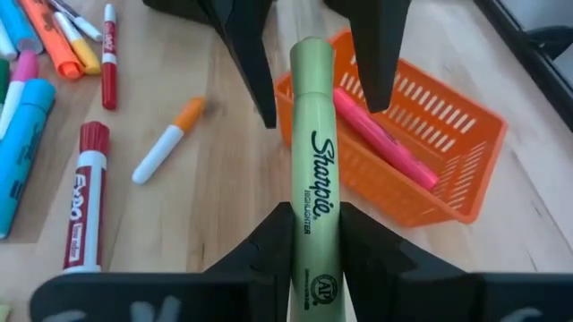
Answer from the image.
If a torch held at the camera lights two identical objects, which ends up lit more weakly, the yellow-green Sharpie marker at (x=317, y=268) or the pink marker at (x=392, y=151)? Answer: The pink marker
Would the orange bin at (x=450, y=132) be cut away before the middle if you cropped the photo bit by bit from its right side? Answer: Yes
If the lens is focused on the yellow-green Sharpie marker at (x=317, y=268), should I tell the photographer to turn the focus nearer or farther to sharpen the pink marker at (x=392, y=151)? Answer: Farther
